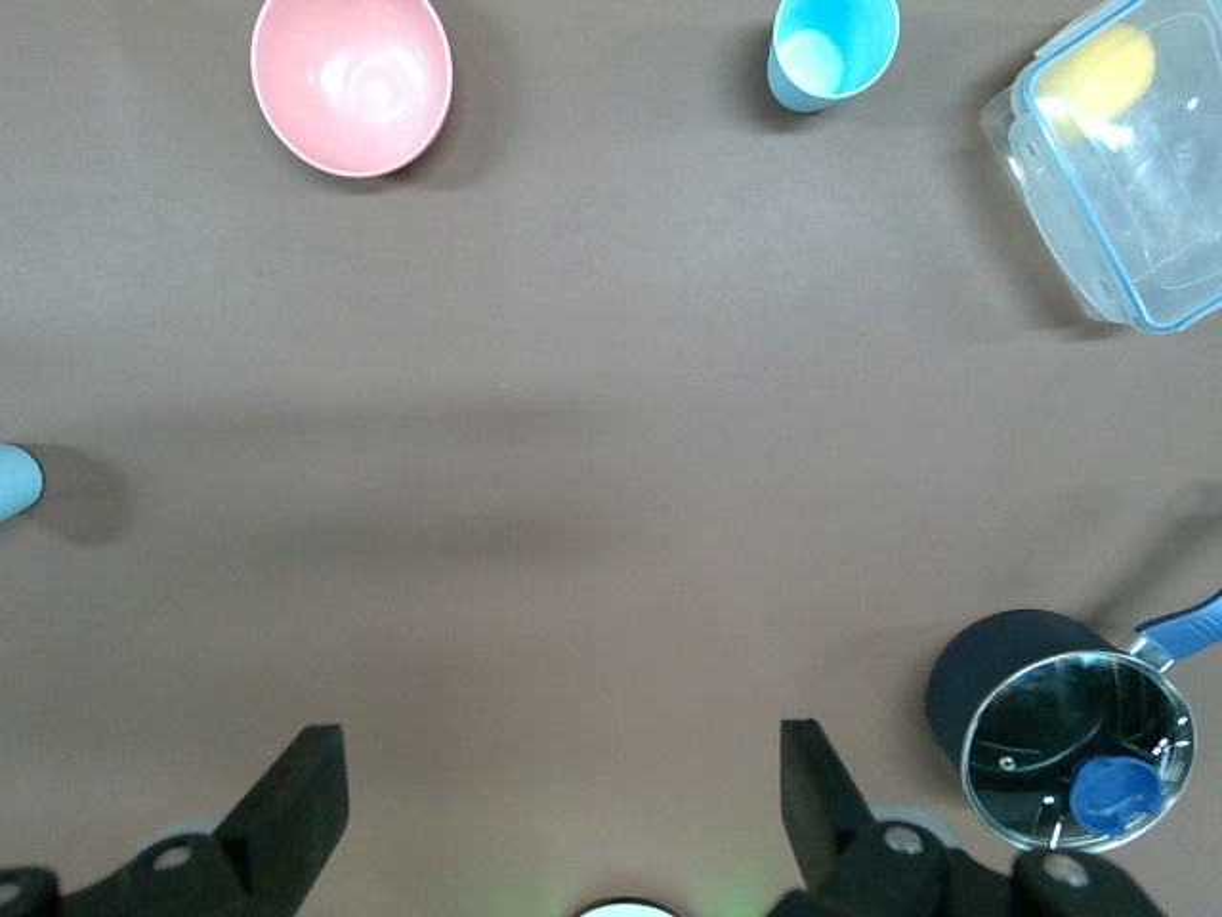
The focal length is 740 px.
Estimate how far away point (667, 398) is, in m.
0.582
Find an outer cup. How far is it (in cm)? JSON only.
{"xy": [20, 469], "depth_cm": 58.2}
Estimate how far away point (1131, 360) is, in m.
0.564
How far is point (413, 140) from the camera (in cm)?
52.3
